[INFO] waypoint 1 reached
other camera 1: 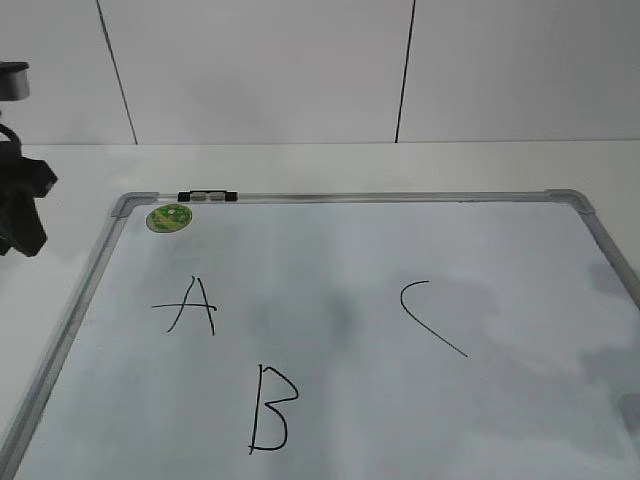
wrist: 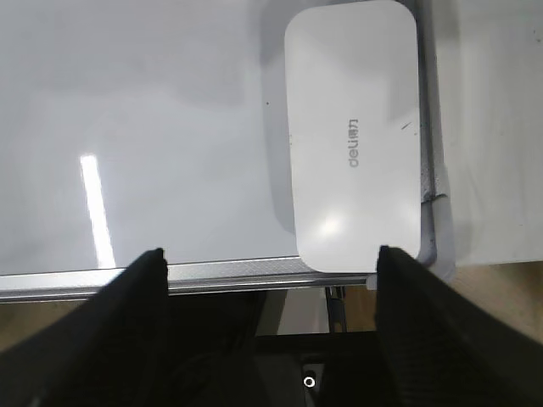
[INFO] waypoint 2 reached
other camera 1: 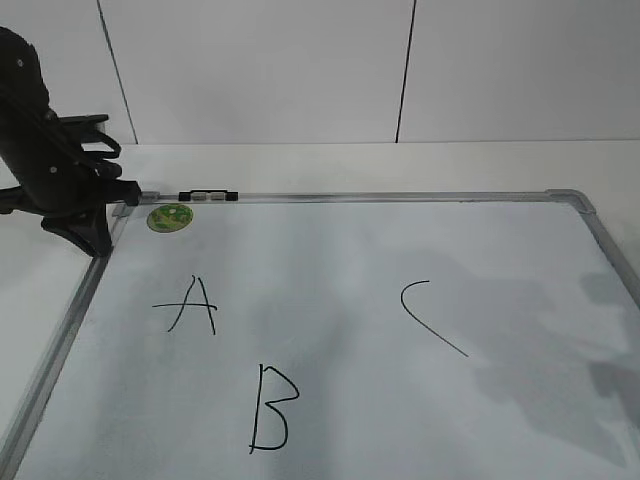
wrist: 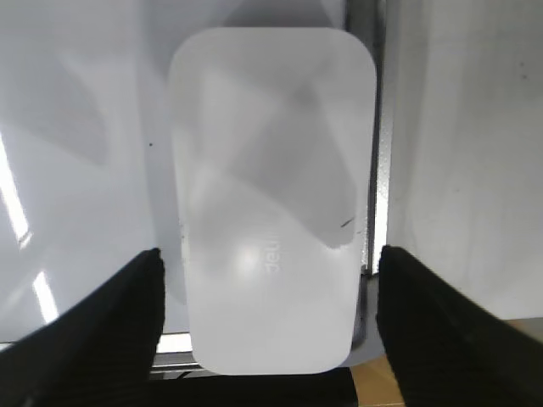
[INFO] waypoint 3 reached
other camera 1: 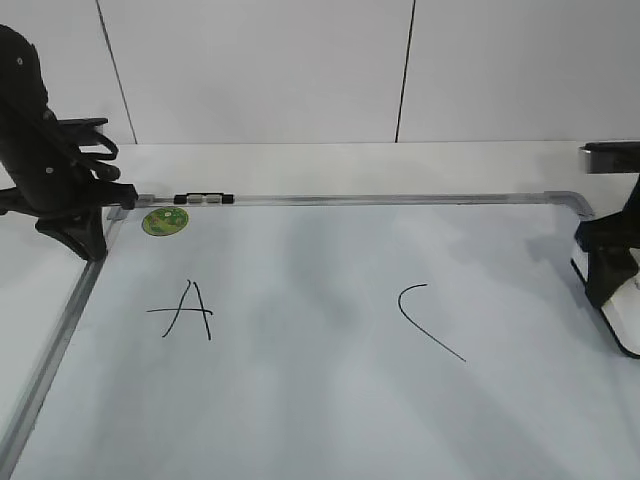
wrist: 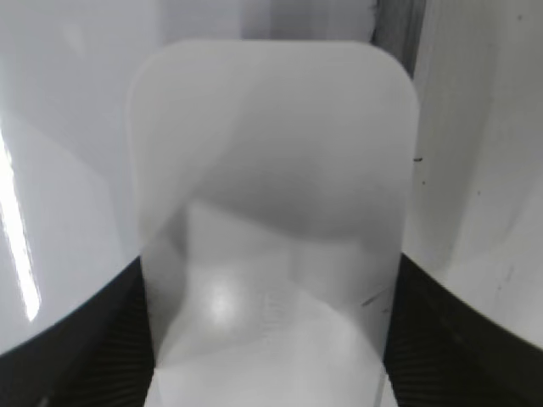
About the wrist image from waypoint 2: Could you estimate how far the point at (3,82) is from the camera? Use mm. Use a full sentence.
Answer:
From where the picture was taken, the point at (3,82) is about 159 mm away.
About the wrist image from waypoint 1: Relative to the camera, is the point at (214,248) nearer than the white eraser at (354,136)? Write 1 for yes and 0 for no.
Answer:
0
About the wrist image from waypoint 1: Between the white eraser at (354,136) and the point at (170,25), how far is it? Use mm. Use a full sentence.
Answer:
The distance from the point at (170,25) to the white eraser at (354,136) is 128 mm.
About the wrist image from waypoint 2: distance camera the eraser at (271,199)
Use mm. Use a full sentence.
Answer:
The depth of the eraser at (271,199) is 145 mm.
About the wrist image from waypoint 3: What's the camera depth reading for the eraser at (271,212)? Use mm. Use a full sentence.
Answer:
The eraser at (271,212) appears at a camera distance of 92 mm.
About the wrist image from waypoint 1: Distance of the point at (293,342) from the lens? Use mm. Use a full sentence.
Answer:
The point at (293,342) has a depth from the camera of 276 mm.
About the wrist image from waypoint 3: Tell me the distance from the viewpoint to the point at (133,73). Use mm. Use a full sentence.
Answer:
From the lens, the point at (133,73) is about 135 mm away.
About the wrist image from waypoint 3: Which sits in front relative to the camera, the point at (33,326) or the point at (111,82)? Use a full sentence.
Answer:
Comparing the point at (33,326) with the point at (111,82), the nearer to the camera is the point at (111,82).
